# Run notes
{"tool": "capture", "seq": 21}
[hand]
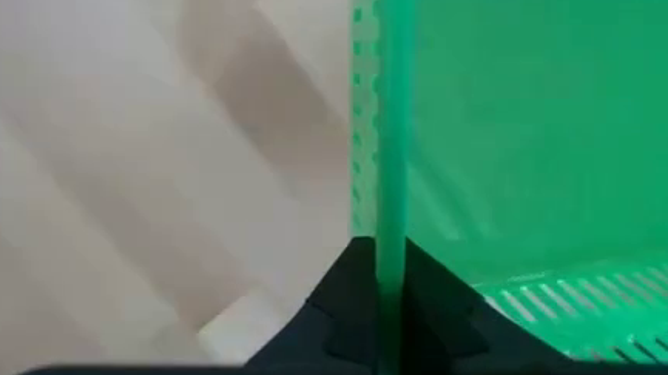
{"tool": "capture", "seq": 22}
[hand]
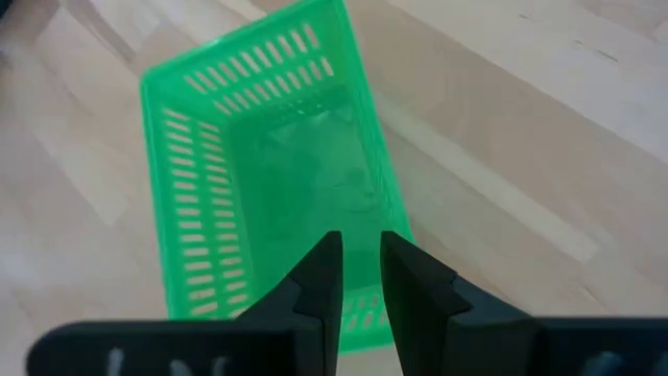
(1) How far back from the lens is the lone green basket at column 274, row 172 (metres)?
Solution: 0.198
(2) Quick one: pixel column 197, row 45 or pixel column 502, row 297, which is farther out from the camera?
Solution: pixel column 197, row 45
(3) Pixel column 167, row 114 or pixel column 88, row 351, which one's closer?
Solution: pixel column 88, row 351
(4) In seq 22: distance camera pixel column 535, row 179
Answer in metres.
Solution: 0.165
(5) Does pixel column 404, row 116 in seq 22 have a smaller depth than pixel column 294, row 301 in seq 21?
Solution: Yes
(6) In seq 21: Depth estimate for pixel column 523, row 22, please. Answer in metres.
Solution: 0.196
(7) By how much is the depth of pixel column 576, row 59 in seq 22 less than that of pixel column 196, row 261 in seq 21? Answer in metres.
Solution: 0.100
